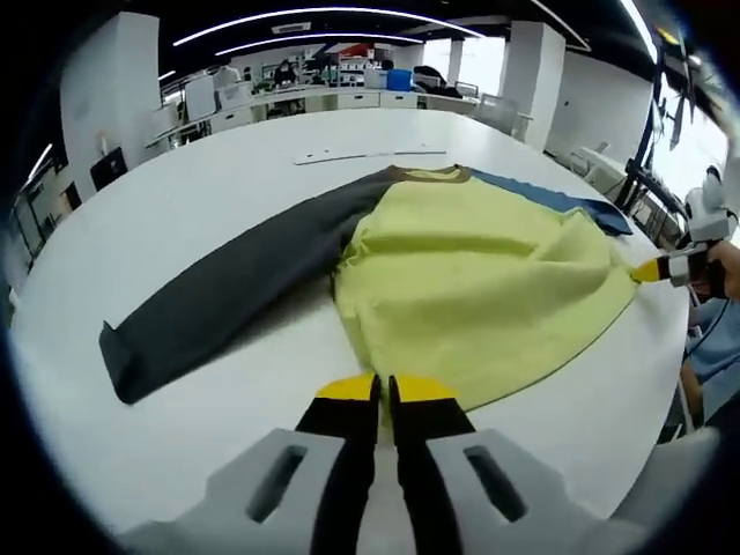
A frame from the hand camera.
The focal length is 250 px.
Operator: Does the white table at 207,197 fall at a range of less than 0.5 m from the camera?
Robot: yes
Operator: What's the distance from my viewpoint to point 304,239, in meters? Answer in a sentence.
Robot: Point 304,239 sits about 0.213 m away.
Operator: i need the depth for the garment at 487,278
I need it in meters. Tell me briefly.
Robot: Somewhere near 0.163 m.
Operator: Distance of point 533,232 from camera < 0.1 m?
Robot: no
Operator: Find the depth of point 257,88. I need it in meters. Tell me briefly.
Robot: 3.396 m from the camera.
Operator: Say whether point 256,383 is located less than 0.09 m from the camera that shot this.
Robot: no
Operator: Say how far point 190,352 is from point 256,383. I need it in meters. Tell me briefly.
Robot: Roughly 0.062 m in a straight line.
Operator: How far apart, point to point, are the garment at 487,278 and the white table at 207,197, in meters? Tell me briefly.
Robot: 0.387 m
